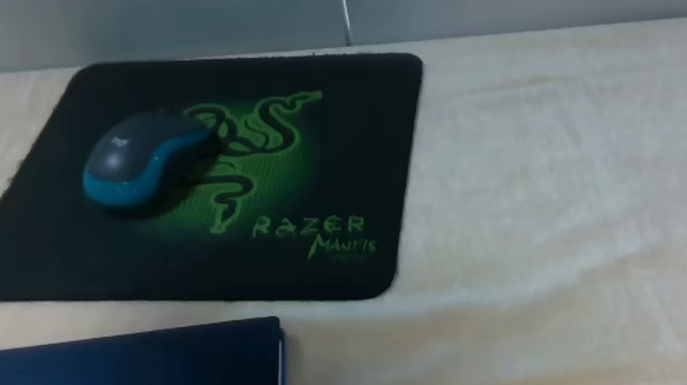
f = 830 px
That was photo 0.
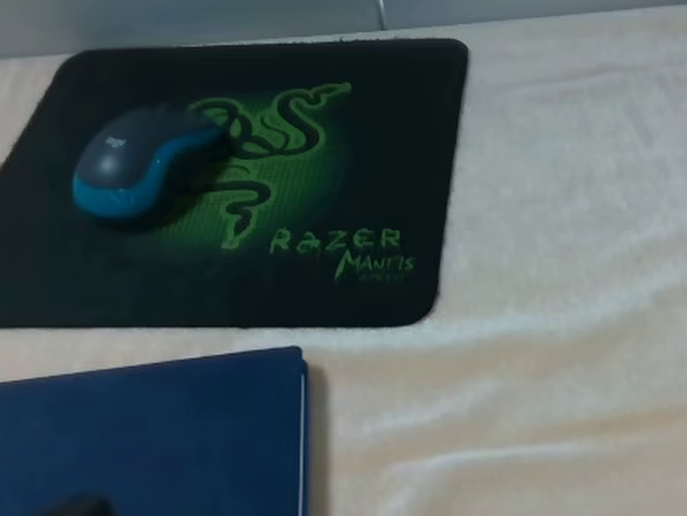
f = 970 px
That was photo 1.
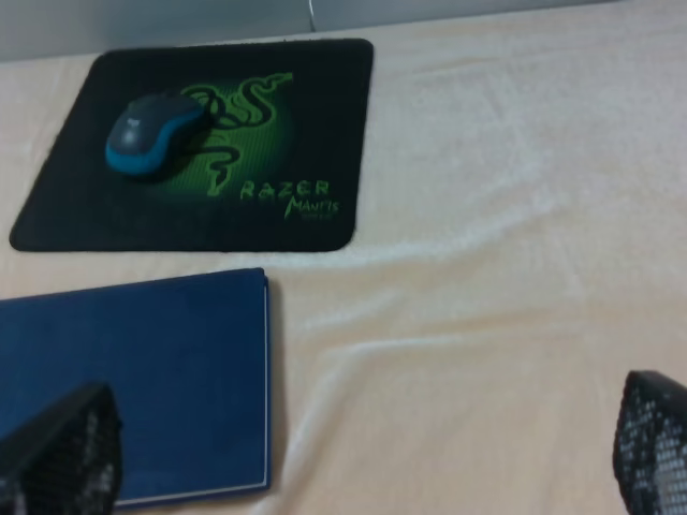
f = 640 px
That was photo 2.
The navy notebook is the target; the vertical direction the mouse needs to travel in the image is down.
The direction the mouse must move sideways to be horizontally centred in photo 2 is right.
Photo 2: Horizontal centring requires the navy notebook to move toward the right.
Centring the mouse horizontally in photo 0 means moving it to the right.
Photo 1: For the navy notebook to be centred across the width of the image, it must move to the right.
